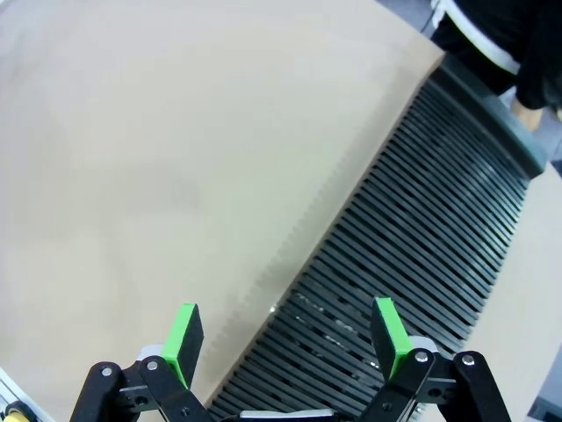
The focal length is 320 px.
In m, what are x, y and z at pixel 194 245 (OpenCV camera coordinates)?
(-0.070, 0.022, 0.248)

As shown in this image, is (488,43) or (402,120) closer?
(402,120)

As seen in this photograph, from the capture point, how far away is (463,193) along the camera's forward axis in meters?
0.27

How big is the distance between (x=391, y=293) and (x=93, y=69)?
13.86 inches

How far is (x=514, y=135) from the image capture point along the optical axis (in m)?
0.27

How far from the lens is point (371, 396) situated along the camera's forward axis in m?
0.23

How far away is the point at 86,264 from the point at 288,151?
7.90 inches

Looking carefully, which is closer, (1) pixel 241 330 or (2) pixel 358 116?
(1) pixel 241 330

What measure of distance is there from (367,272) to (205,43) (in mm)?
264

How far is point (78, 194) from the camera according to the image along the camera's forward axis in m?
0.24

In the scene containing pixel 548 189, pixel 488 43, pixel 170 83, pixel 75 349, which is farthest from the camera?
pixel 488 43

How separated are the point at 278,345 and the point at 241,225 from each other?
0.327 ft

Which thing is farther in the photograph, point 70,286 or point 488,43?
point 488,43

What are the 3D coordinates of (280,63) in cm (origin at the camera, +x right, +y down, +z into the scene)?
(-0.1, -15.1, 28.5)

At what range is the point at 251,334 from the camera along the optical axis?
0.24 metres

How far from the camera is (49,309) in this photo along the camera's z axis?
220mm

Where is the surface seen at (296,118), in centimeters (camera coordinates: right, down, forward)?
(1.3, -9.1, 27.7)

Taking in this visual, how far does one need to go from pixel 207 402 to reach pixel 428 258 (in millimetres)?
223

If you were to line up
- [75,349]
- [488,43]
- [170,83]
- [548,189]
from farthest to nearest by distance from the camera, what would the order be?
1. [488,43]
2. [548,189]
3. [170,83]
4. [75,349]

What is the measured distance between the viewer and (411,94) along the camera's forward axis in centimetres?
30.2

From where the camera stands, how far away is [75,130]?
0.25 m

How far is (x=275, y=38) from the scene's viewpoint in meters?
0.29

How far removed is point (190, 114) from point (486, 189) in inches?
11.53
